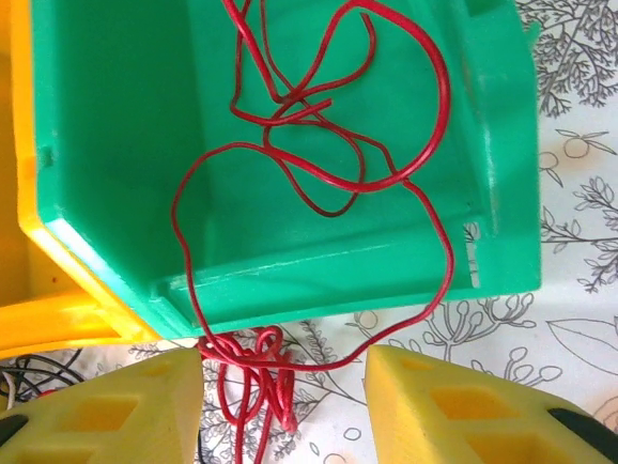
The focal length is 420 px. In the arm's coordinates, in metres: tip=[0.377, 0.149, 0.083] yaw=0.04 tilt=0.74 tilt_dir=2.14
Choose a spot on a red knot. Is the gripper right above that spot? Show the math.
Red knot: at (255, 352)
Going straight down, the gripper lands at: (358, 332)
Gap right in the picture ≈ -0.038 m
Gap up in the picture ≈ -0.007 m
Picture right, in the arm's axes = (cos(yaw), sin(yaw)) = (cos(0.04), sin(0.04)) = (0.999, 0.040)
Picture up, in the arm's axes = (-sin(yaw), cos(yaw)) = (-0.040, 0.999)
Move = gap right * picture right + gap up * picture up = -0.038 * (0.999, 0.040) + (-0.007) * (-0.040, 0.999) = (-0.038, -0.009) m
Goal = tip + move = (0.377, 0.149) + (-0.038, -0.009) = (0.339, 0.140) m
Distance to move = sqrt((-0.038)^2 + (-0.009)^2) = 0.039 m
Lined up (within 0.02 m)? 0.039 >= 0.02, so no
